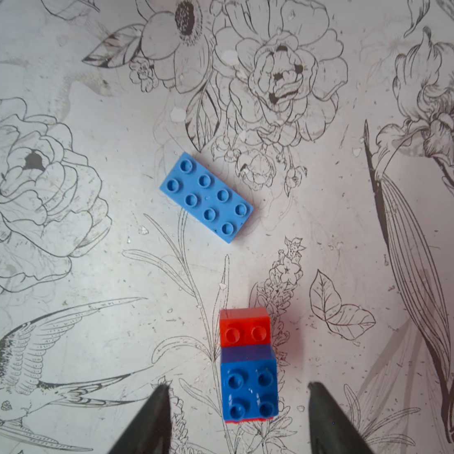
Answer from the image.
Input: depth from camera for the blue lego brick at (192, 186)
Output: Approximately 7.9 inches
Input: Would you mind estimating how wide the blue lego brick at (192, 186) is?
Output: Approximately 1.2 inches
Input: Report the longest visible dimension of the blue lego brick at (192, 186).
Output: Approximately 2.5 inches
